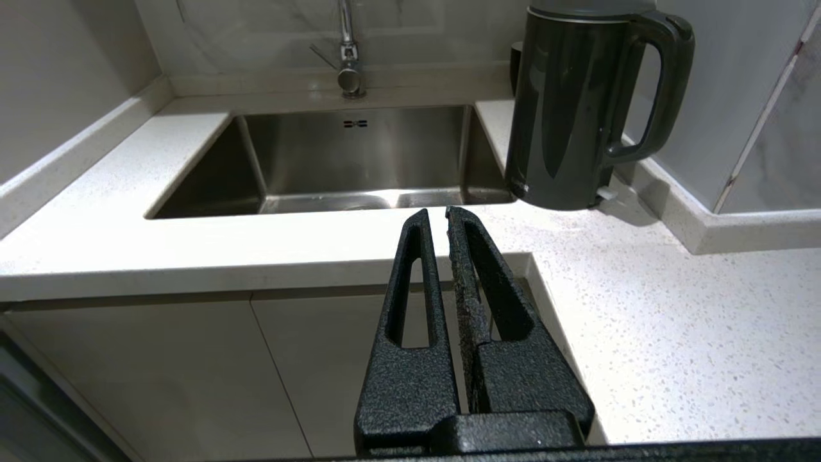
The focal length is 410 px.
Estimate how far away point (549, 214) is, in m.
0.500
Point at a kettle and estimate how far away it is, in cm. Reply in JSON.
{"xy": [588, 36], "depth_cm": 39.2}
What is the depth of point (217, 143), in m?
0.722
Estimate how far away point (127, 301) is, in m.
0.478
